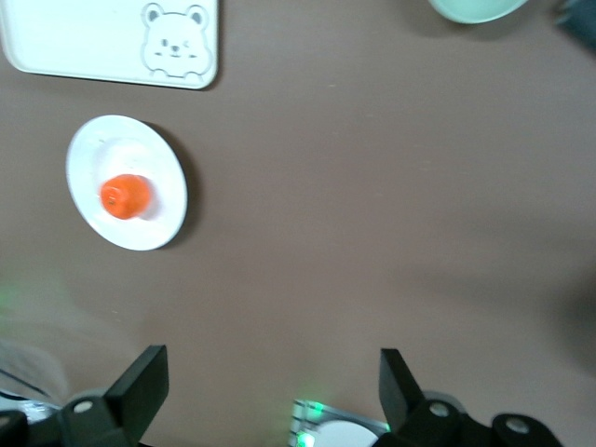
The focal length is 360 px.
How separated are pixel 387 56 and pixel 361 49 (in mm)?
35

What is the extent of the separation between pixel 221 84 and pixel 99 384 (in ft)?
2.368

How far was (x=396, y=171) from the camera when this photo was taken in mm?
507

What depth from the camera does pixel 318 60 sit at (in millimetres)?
488

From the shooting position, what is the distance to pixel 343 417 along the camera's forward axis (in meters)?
0.660

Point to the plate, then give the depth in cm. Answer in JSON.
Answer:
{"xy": [149, 226], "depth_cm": 62.7}

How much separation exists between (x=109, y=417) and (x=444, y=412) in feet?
0.318

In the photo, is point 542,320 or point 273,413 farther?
point 273,413

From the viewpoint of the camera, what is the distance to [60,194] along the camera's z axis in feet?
2.216

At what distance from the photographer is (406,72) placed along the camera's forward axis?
0.465 m

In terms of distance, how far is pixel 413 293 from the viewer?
55.6 centimetres

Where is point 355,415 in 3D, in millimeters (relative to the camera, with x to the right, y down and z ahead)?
(101, 350, 657)

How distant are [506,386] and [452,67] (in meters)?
0.488

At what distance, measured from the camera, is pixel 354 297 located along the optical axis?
1.916 ft

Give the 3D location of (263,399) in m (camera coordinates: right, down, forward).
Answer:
(-0.073, 0.343, 0.703)

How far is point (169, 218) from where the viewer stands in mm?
606

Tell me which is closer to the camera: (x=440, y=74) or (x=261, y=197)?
(x=440, y=74)

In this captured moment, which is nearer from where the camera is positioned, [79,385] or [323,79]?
[323,79]
